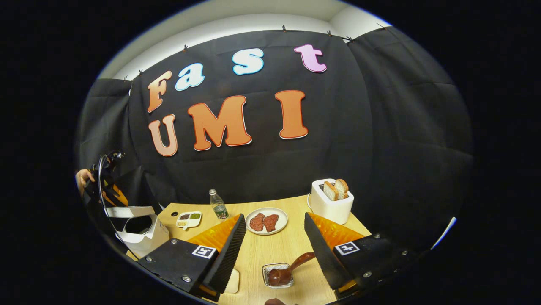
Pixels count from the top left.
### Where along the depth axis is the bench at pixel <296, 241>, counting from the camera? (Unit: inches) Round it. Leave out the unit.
16

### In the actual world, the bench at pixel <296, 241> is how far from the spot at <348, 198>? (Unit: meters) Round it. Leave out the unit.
0.27

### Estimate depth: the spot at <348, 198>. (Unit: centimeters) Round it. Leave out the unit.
41

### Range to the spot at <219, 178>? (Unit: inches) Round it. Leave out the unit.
31

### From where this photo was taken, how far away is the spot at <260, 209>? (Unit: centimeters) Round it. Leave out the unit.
64

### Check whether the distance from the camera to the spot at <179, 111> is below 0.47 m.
No.

